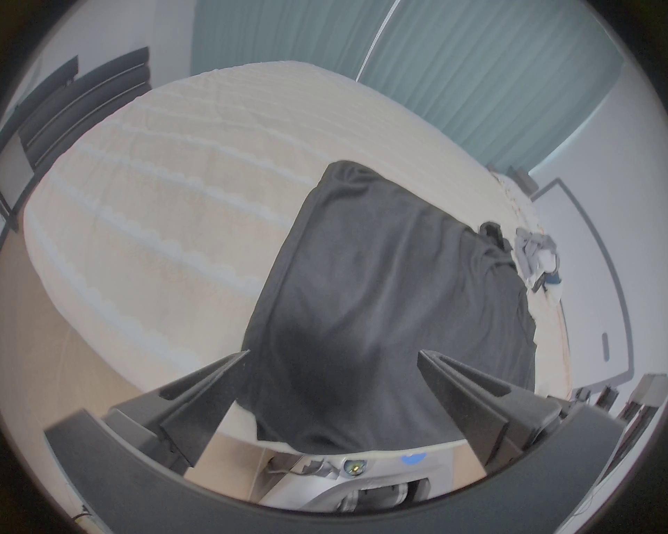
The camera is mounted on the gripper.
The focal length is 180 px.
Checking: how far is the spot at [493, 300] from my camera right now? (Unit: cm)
Approximately 26.9 cm
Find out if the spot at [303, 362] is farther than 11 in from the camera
No
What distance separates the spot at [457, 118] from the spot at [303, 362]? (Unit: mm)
Approximately 1799 mm
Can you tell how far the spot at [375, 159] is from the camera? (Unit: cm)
Approximately 31.4 cm
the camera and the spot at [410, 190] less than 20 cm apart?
No
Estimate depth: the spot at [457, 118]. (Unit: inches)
Approximately 38.5 in
